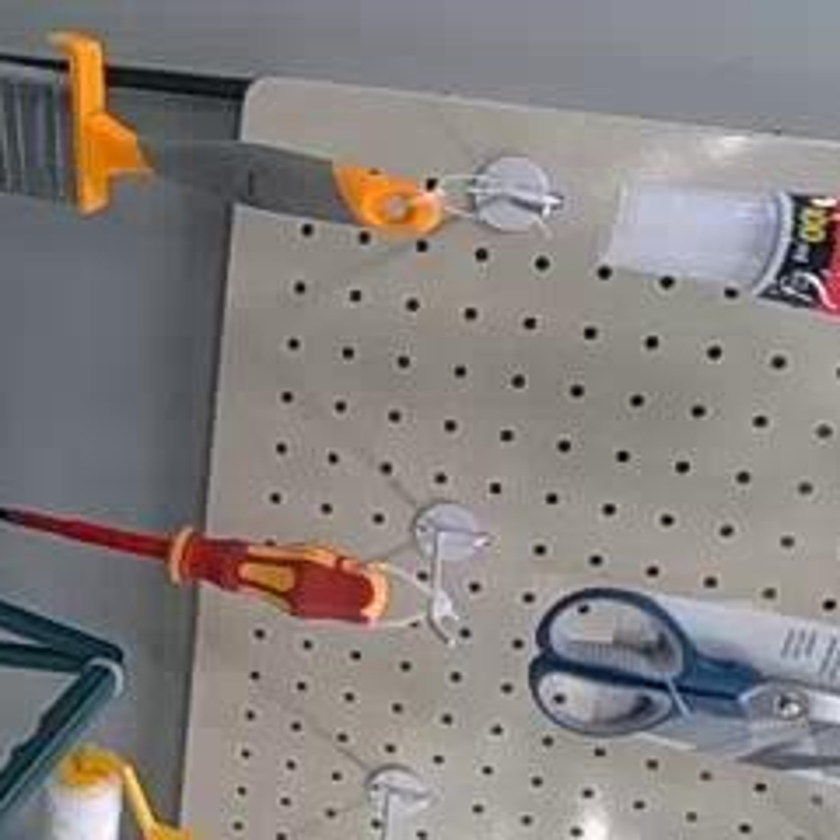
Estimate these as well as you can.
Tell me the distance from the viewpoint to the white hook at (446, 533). 403 mm
